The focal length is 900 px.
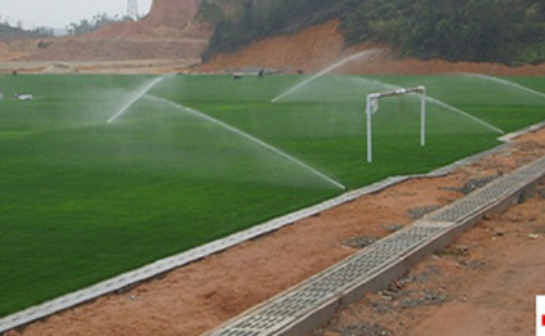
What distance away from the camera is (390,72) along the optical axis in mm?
74463

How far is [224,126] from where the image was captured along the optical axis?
2536cm

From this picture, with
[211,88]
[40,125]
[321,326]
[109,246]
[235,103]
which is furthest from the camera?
[211,88]

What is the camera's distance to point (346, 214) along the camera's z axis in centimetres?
1230

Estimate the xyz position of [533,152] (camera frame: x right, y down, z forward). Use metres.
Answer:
(5.51, -0.34, 19.25)

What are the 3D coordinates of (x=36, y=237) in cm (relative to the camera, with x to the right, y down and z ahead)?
(-287, 84, 1086)

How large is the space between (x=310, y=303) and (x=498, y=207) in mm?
5595

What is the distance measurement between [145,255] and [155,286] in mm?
1311

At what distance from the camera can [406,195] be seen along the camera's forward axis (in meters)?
13.9

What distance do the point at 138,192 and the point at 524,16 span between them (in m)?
64.0

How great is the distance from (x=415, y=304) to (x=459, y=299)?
1.57ft

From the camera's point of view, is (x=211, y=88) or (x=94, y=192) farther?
(x=211, y=88)

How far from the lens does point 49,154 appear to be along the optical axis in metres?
19.4

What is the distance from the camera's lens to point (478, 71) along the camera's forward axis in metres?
70.0

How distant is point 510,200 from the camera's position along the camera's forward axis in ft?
42.7

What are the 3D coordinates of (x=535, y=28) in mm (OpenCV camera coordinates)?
(20926, -11168, 71791)

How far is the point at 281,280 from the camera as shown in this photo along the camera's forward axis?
8.83 m

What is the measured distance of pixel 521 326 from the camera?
298 inches

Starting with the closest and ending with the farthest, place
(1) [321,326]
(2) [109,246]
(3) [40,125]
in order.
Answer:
(1) [321,326], (2) [109,246], (3) [40,125]

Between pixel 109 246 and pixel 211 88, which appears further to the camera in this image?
pixel 211 88

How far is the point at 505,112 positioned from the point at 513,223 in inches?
775

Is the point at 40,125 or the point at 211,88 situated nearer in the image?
the point at 40,125

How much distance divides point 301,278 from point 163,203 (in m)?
4.70
